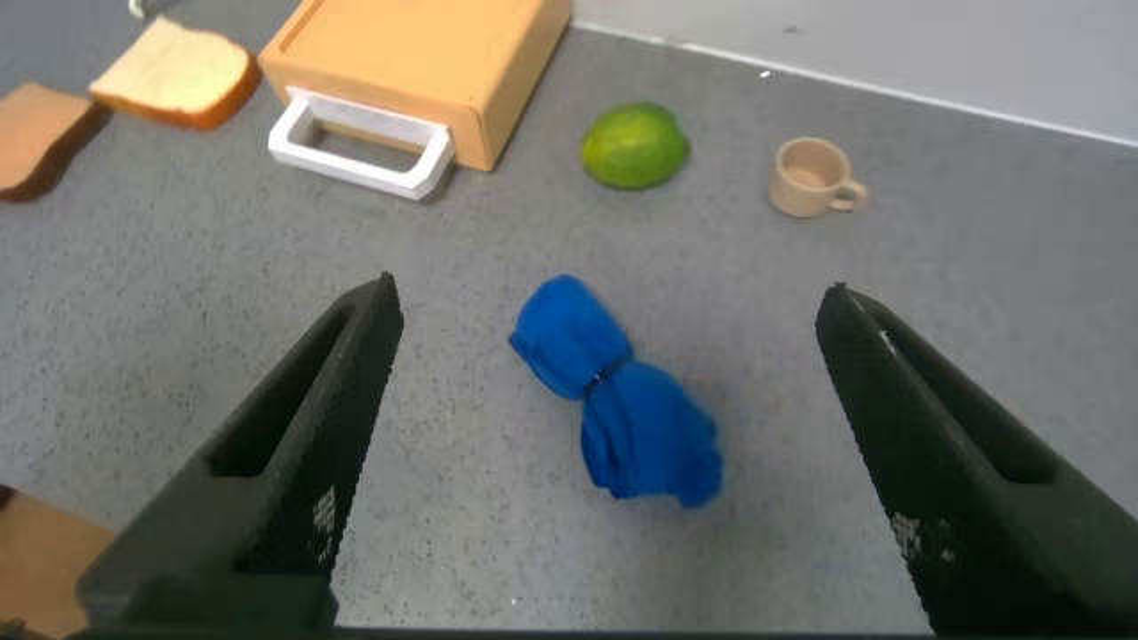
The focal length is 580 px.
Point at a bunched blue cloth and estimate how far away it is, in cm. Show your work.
Location: (619, 413)
Edges: (521, 311), (703, 504)
Apparent size = sqrt((703 - 521)**2 + (504 - 311)**2) = 265 px
True size ~ 17.2 cm
Depth = focal length * true size / apparent size = 580 * 17.2 / 265 = 37.6 cm
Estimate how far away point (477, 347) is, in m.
0.431
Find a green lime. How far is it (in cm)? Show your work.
Location: (635, 146)
Edges: (588, 174), (676, 123)
Apparent size = sqrt((676 - 588)**2 + (174 - 123)**2) = 102 px
True size ~ 7.8 cm
Depth = focal length * true size / apparent size = 580 * 7.8 / 102 = 44.4 cm
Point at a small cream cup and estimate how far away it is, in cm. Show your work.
Location: (817, 175)
Edges: (769, 177), (852, 177)
Apparent size = 852 - 769 = 83 px
True size ~ 6.1 cm
Depth = focal length * true size / apparent size = 580 * 6.1 / 83 = 42.6 cm
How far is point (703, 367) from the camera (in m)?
0.418
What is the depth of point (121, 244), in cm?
48.1
